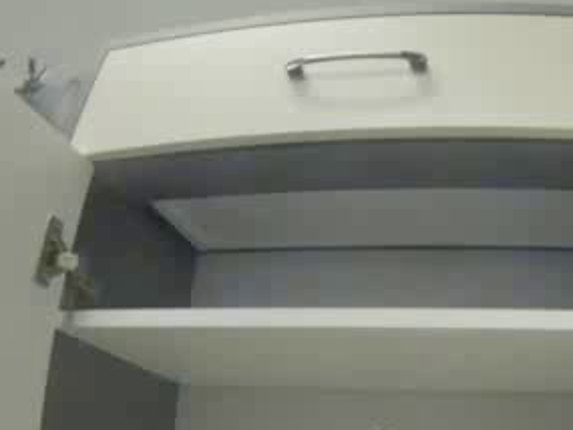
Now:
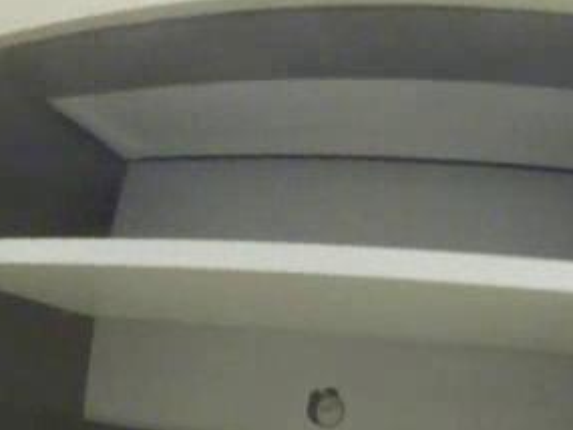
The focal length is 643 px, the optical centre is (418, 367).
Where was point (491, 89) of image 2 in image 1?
[499, 193]
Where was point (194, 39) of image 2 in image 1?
[285, 161]
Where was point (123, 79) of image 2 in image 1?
[215, 188]
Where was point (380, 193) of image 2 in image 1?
[411, 274]
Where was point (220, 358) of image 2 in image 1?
[290, 410]
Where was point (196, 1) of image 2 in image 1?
[291, 134]
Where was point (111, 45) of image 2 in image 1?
[219, 162]
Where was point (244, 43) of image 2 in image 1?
[323, 164]
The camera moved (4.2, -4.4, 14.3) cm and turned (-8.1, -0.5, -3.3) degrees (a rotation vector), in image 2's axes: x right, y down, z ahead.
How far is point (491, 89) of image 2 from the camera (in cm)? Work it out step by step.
In image 1: (499, 193)
Lens distortion: too large to triangulate
Depth ≈ 37.8 cm
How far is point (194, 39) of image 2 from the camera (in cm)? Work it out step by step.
In image 1: (285, 161)
Lens distortion: too large to triangulate
Depth ≈ 31.9 cm
